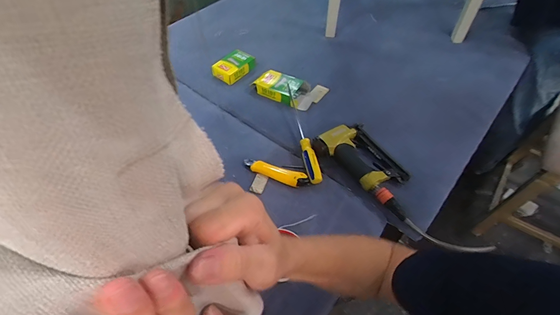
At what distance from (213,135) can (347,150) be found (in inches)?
13.19

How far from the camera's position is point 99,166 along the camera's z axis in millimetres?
130

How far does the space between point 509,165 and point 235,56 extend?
1.462 meters

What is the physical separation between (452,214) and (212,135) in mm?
1462

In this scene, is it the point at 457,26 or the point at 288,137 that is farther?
the point at 457,26

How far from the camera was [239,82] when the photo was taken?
0.884 m

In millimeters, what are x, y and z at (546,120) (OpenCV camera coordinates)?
(1049, -147, 1168)

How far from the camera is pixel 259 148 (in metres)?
0.761

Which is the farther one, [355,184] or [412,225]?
[355,184]

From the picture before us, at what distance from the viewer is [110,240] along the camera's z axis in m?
0.132

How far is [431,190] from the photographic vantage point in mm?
658

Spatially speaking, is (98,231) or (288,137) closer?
(98,231)

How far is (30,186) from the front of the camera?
0.112 m

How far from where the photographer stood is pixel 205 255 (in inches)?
6.95

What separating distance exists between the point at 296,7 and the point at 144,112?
119.3 centimetres

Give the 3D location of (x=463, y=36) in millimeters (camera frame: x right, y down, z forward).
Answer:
(716, -475, 1160)

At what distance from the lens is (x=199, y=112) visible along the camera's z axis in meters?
0.811

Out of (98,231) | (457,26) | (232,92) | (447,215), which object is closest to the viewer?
(98,231)

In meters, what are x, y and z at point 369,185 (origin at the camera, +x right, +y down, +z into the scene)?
(0.189, 0.059, 0.628)

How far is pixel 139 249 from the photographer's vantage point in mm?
141

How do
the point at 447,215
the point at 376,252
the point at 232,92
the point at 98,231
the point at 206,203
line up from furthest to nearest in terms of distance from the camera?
the point at 447,215 > the point at 232,92 > the point at 376,252 > the point at 206,203 > the point at 98,231

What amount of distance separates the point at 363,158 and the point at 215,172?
1.764 feet

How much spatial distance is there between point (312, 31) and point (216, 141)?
56.5cm
